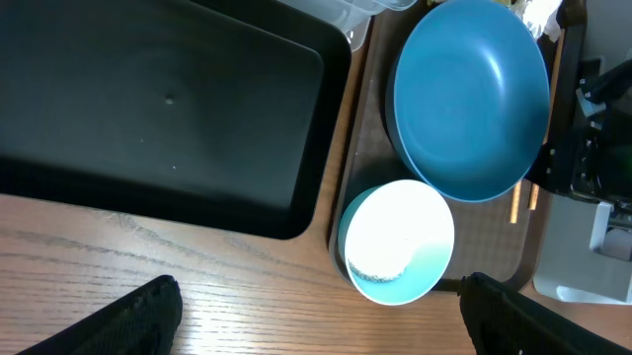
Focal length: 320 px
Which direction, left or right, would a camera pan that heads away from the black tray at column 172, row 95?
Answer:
Right
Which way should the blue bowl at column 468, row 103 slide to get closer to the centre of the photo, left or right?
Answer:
Left
